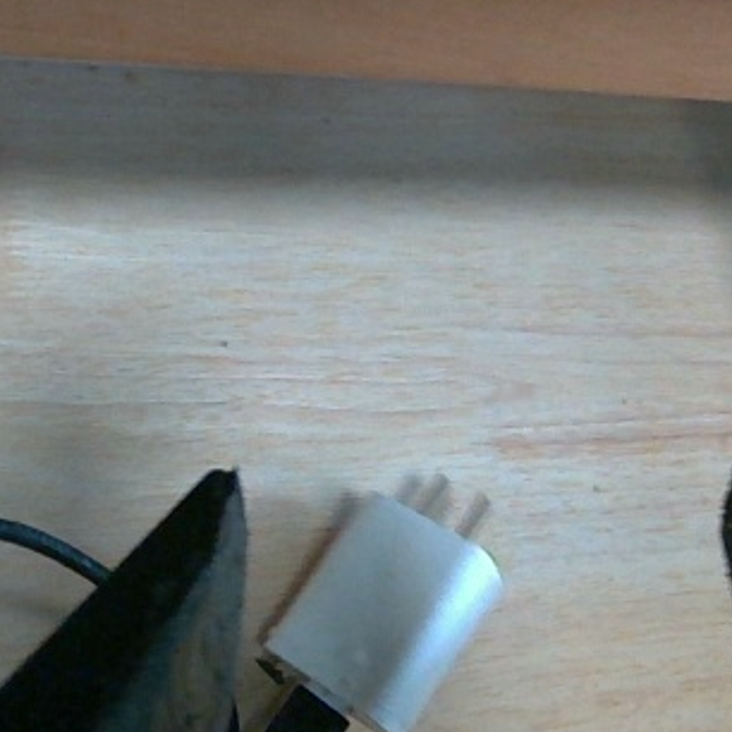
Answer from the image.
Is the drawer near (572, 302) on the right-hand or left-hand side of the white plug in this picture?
right
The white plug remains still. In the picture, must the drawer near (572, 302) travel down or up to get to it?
down
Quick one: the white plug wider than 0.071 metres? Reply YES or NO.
NO
